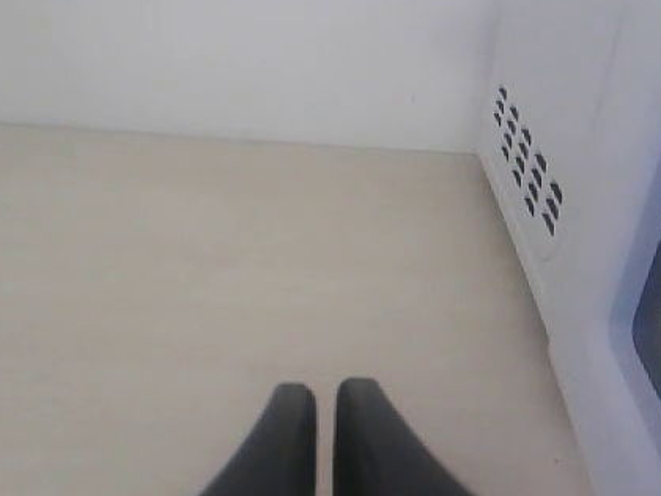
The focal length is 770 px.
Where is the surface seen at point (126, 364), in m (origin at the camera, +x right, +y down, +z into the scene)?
(-0.077, 0.044, 0.294)

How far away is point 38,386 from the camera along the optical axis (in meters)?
0.28

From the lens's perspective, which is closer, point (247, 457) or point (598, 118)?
point (247, 457)

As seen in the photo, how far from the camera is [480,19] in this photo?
43.3cm

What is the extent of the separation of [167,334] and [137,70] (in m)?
0.21

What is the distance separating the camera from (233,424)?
0.27m

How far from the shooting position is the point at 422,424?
0.903 feet

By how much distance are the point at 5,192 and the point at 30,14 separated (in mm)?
110

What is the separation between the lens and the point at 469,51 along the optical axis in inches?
17.44

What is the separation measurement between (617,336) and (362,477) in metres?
0.21

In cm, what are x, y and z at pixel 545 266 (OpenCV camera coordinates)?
(9.0, 0.8, 32.6)

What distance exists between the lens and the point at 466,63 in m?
0.45

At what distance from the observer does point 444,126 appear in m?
0.47

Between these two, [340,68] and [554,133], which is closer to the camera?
[554,133]

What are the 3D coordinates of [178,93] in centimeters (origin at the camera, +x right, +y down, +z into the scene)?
(-9.1, -9.2, 46.4)

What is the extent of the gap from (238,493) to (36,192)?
0.36 m

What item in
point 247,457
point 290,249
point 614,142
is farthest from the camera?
point 290,249

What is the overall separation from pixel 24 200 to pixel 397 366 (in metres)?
0.22

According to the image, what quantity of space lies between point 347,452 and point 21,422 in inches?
7.99

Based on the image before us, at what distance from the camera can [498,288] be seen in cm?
35.6

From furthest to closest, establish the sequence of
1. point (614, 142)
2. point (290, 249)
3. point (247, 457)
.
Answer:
point (290, 249)
point (614, 142)
point (247, 457)

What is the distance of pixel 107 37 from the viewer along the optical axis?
17.59 inches

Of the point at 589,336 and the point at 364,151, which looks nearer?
the point at 589,336
